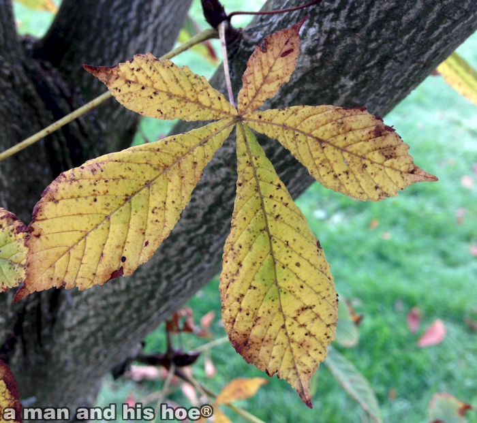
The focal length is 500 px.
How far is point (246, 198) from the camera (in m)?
0.240
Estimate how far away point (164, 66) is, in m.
0.237
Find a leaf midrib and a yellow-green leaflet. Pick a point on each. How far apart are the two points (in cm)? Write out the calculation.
Leaf midrib: at (271, 252), depth ≈ 23.7 cm
Yellow-green leaflet: at (275, 277), depth ≈ 23.7 cm
Offset across the image ≈ 1.2 cm
Depth offset = 23.7 - 23.7 = 0.0 cm
Total distance = √(offset across the image² + depth offset²) = √(1.2² + 0.0²) = 1.2 cm
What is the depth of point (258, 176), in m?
0.244
